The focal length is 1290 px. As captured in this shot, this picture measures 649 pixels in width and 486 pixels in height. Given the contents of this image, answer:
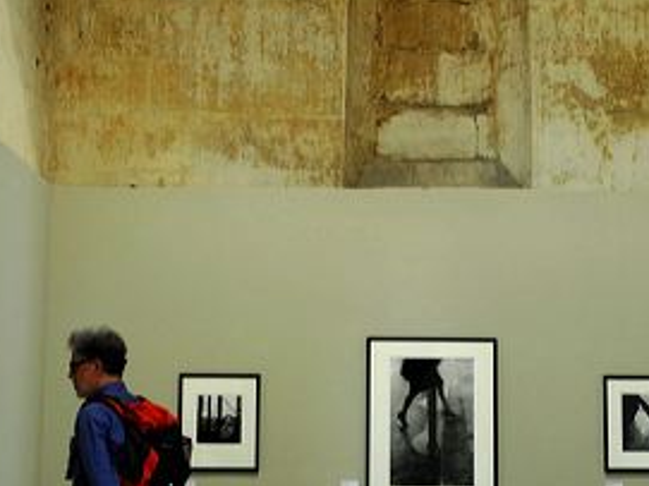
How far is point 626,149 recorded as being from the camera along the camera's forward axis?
28.2 feet

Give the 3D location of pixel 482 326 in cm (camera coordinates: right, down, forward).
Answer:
(102, 54, 827)

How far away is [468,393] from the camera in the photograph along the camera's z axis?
26.7ft

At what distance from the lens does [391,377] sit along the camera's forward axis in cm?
817

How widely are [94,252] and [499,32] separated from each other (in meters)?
3.19

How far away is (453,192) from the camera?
27.8 ft

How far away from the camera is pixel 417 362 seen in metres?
8.20

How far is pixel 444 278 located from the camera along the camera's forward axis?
27.4 ft

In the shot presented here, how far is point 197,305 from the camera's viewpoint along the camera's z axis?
8343 mm

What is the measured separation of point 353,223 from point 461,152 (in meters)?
1.06

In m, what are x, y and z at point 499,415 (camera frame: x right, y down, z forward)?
(1.12, 1.10, 8.11)

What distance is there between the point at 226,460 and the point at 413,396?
125 centimetres

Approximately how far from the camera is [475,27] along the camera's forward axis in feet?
30.2

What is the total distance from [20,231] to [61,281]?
640 millimetres

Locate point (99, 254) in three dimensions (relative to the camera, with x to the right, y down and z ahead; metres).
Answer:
(-1.46, 0.08, 8.45)

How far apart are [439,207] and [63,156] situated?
98.3 inches

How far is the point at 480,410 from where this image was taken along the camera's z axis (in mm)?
8106

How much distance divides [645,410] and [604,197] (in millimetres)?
1431
